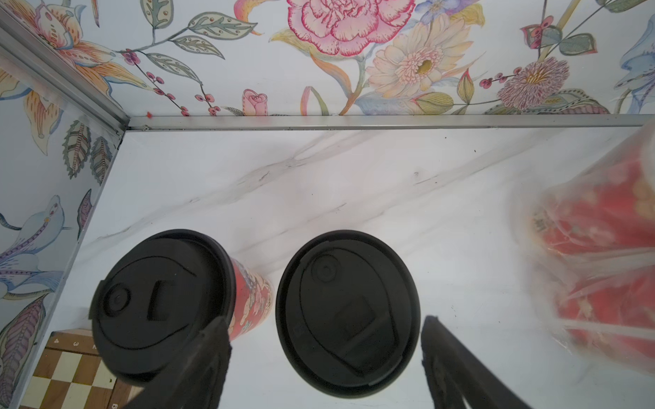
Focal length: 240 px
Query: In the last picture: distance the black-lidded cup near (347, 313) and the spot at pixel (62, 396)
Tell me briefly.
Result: 0.356 m
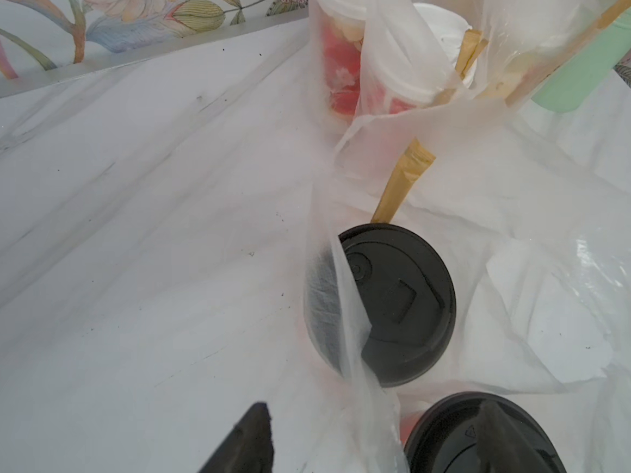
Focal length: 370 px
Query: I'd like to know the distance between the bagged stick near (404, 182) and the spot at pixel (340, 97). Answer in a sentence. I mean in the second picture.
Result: It comes to 0.232 m.
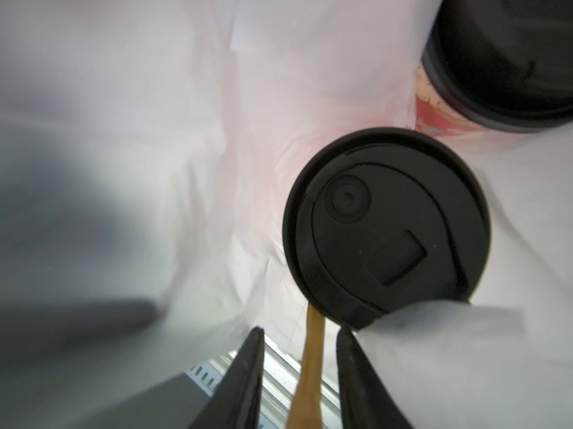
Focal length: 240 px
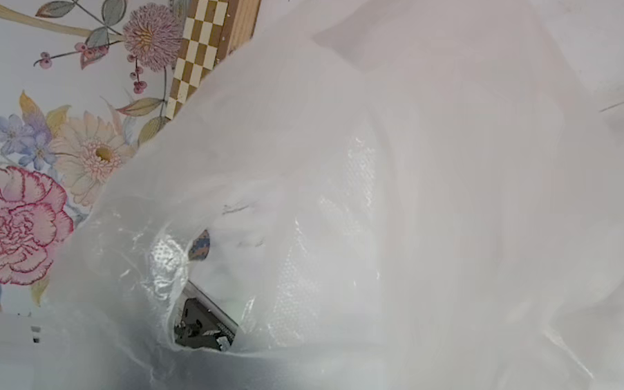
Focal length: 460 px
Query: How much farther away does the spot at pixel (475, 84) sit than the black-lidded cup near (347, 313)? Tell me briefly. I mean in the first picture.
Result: Looks like 0.227 m.
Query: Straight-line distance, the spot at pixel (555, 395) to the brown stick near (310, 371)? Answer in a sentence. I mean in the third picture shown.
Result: The distance is about 0.317 m.
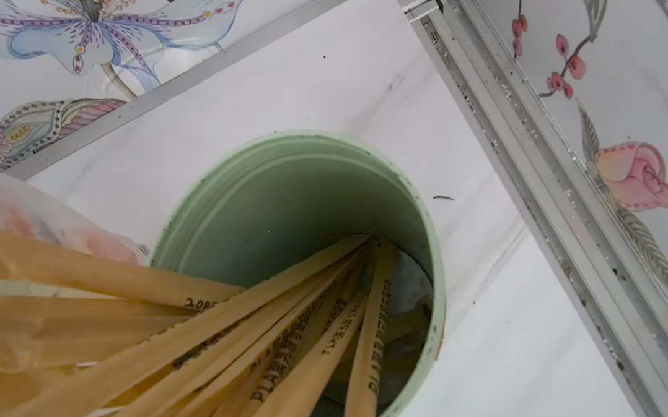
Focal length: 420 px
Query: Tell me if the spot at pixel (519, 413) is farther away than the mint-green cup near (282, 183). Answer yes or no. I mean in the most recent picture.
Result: yes
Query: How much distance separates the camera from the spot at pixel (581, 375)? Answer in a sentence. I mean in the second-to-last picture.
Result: Its depth is about 0.262 m.
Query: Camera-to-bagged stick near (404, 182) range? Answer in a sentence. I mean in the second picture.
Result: That's 0.191 m.
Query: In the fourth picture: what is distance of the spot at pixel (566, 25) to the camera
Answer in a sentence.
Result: I'd say 0.285 m.
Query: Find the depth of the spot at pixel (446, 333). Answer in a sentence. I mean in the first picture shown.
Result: I'd say 0.083 m.
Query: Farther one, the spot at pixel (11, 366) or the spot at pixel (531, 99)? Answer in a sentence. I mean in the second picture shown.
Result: The more distant is the spot at pixel (531, 99).
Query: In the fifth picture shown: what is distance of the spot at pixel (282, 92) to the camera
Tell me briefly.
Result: Around 0.350 m.
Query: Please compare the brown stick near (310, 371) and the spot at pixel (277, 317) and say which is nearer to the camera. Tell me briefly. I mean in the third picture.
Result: The brown stick near (310, 371), by the look of it.
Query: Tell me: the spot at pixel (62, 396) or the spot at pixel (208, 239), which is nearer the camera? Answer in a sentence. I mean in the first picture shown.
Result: The spot at pixel (208, 239) is nearer the lens.
